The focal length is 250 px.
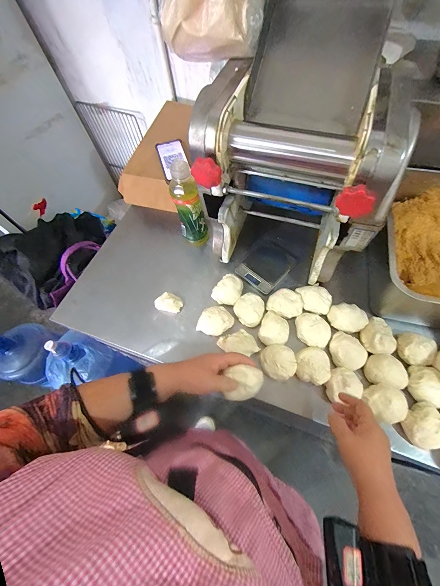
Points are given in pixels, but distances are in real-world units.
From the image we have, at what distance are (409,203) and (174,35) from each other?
0.61 m

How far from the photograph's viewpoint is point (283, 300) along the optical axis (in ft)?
1.83

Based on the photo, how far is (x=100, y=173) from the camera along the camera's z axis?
125.6 cm

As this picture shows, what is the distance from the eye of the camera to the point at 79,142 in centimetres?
108.1

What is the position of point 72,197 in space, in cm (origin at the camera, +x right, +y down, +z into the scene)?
(-71.8, -47.3, 126.3)

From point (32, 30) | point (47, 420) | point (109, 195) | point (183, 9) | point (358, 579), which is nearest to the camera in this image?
point (358, 579)

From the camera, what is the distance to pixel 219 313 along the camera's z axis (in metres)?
0.56

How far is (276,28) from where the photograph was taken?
0.41 m

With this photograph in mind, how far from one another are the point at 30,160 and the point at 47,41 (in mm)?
403

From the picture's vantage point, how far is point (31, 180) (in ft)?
3.56

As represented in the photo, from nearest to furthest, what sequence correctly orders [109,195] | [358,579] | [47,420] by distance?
[358,579], [47,420], [109,195]

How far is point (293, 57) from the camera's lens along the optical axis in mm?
423

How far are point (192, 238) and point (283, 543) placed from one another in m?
0.60

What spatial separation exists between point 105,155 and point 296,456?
1606mm

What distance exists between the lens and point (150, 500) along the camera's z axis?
22.2cm

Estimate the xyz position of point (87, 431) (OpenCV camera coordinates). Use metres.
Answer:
(-0.173, 0.183, 0.349)

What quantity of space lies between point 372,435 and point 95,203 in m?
1.51

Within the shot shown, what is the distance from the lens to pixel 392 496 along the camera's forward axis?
0.29 metres

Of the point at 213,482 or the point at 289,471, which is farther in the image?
the point at 289,471

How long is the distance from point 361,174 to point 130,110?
1.02 meters

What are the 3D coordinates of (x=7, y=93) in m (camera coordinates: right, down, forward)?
(-0.610, -0.576, 0.740)

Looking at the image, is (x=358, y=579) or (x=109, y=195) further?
(x=109, y=195)

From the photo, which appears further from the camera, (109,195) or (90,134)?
(109,195)
